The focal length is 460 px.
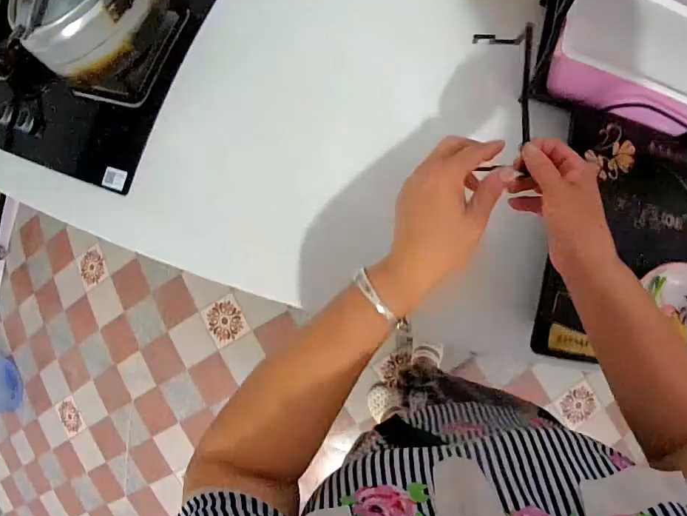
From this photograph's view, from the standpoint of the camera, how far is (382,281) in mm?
351

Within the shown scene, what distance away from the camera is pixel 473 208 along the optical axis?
347mm

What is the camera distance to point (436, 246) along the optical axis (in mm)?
345

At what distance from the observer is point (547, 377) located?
133.1 centimetres

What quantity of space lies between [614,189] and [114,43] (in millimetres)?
747

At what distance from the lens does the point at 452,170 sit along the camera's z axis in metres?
0.350

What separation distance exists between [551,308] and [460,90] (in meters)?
0.346

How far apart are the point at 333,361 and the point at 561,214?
0.215 m

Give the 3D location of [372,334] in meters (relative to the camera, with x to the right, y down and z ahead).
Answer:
(0.021, 0.058, 0.343)

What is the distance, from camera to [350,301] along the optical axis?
0.348 meters

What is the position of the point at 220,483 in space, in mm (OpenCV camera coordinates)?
(-102, 167, 304)

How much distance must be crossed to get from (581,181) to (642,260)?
268 millimetres

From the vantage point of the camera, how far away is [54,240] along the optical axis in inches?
64.15

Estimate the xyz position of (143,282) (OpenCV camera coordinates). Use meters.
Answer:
(-0.740, 0.101, 1.549)

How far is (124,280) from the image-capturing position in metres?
1.560

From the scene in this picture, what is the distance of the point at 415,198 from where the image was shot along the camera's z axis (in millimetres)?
357
